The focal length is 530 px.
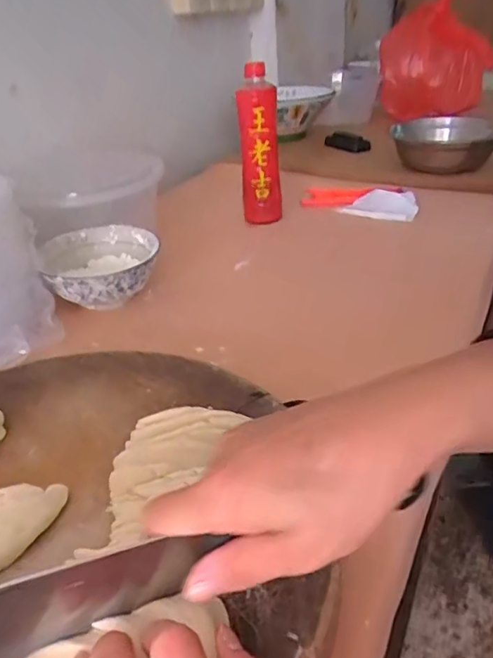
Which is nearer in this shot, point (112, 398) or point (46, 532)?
point (46, 532)

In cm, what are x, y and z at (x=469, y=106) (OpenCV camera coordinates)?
(60.9, -60.8, 145.3)

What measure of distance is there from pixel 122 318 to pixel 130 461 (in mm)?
309

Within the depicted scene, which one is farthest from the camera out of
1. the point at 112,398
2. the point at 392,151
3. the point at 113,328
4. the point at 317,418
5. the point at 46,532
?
the point at 392,151

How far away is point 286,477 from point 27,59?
80.5 cm

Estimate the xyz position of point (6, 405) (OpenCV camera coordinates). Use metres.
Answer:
(-0.192, 0.062, 0.425)

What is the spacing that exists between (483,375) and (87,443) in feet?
0.917

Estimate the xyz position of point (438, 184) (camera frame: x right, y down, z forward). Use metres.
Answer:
(0.338, -0.254, 0.936)

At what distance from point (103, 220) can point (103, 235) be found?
35 mm

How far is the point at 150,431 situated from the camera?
14.19 inches

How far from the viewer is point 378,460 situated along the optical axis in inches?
8.01

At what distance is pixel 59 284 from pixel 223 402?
10.95 inches

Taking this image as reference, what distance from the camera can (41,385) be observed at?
1.471 ft

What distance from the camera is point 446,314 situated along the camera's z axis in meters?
0.879

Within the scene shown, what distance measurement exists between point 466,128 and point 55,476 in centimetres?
101.9

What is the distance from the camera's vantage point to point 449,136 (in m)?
1.073

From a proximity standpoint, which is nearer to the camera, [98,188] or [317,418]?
[317,418]

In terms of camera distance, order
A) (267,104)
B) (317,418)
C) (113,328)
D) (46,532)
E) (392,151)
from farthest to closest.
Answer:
(392,151) > (267,104) > (113,328) > (46,532) > (317,418)

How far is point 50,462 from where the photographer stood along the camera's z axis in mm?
374

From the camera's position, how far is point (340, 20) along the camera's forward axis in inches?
67.76

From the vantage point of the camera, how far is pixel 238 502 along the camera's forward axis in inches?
8.04

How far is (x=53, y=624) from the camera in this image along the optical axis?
0.839ft
